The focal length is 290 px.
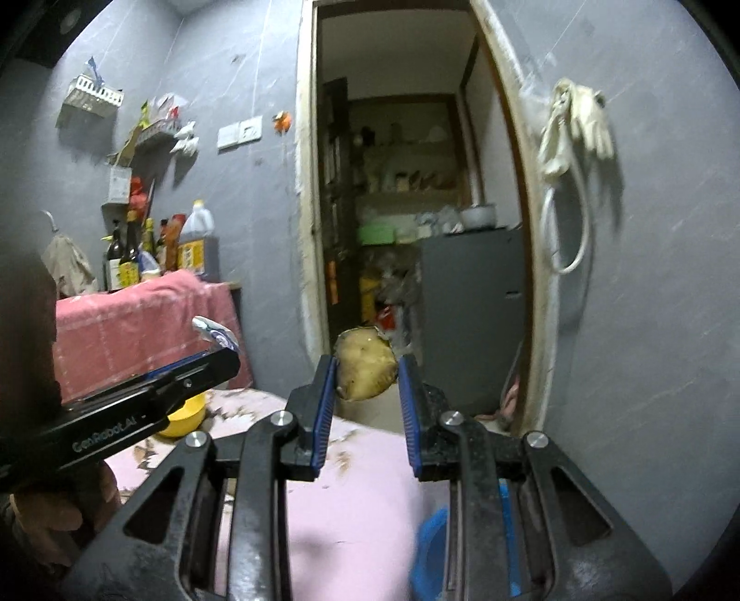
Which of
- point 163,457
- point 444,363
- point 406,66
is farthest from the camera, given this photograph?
point 406,66

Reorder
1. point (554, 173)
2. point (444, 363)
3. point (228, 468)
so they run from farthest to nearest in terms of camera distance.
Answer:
point (444, 363) → point (554, 173) → point (228, 468)

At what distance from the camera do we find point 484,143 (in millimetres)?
1528

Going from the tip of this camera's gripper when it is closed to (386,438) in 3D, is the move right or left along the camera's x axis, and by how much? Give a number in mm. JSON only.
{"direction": "right", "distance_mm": 35}

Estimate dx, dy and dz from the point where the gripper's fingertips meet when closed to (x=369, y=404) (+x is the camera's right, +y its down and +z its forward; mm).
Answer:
(26, 573, 1367)

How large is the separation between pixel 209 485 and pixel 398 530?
0.297 metres

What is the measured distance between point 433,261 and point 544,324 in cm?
51.5

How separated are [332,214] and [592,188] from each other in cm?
135.2

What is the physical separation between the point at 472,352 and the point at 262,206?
3.285 ft

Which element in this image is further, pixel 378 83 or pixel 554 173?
pixel 378 83

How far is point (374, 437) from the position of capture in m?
0.423

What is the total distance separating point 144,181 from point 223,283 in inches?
26.48

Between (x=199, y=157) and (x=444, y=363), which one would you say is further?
(x=444, y=363)

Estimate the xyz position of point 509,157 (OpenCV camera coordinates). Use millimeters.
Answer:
(733, -692, 1187)

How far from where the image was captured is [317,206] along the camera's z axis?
833 millimetres

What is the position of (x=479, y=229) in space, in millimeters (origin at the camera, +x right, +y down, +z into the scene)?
(501, -282, 1154)

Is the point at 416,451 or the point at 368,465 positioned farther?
the point at 368,465

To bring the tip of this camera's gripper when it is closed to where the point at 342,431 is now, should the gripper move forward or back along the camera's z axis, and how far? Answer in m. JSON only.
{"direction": "forward", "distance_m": 0.298}

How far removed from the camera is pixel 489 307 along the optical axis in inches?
44.34

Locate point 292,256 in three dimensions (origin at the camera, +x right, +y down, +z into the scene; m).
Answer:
(-0.212, -0.112, 0.816)

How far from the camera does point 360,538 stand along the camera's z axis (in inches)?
8.78

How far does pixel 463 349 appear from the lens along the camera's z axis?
115.5 centimetres

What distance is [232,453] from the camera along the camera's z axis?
0.212 feet

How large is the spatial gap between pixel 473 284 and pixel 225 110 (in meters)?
1.187

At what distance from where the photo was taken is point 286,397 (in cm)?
86.4

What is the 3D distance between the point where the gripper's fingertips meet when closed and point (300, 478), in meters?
0.069

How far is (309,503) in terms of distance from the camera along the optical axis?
275 mm
